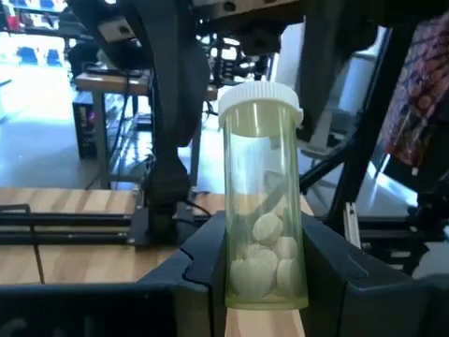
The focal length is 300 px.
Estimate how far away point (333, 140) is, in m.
2.08
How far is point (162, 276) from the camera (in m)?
0.06
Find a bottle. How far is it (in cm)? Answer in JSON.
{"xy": [260, 113], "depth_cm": 8.9}
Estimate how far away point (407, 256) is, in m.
0.68
